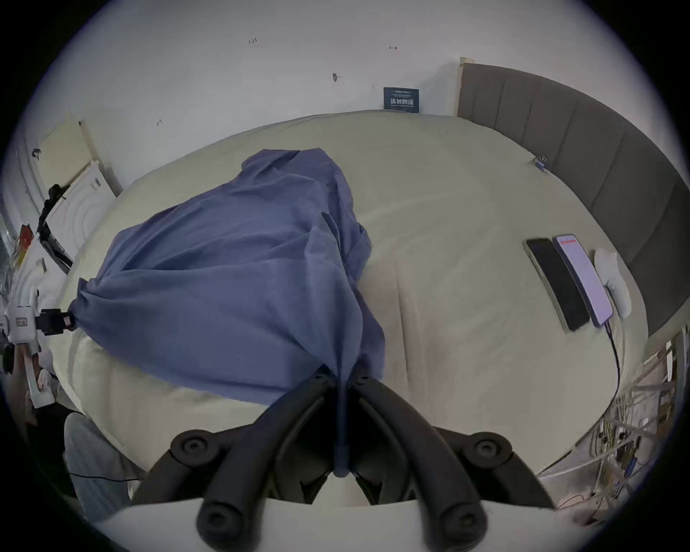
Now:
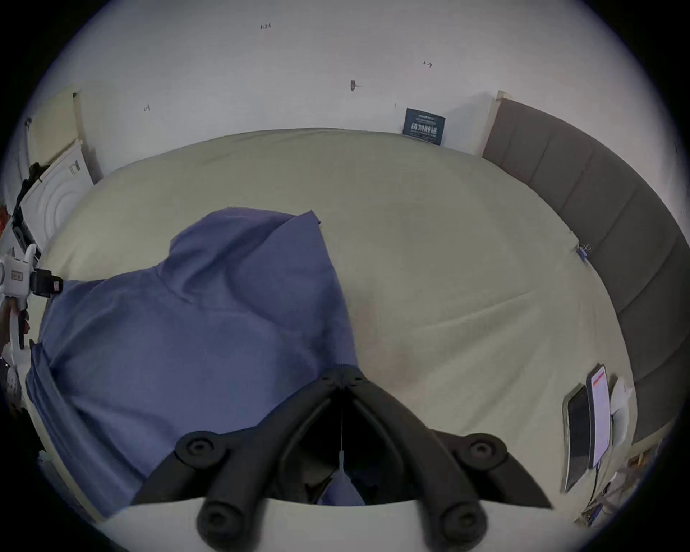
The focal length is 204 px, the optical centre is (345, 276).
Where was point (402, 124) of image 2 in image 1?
[382, 101]
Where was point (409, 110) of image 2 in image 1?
[385, 89]
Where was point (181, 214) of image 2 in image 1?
[225, 176]
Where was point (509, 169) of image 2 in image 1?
[477, 120]
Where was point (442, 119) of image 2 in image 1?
[416, 91]
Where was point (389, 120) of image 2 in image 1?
[370, 100]
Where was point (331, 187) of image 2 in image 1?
[326, 145]
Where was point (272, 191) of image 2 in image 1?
hidden
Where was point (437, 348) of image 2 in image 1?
[392, 196]
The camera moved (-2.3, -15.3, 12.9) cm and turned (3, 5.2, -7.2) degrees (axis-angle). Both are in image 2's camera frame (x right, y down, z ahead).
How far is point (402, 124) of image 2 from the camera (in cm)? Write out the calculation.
Match in image 1: (382, 101)
Lens distortion: too large to triangulate
Estimated depth: about 66.3 cm
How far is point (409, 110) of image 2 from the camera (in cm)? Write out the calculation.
Match in image 1: (385, 89)
Lens distortion: too large to triangulate
Estimated depth: about 61.3 cm
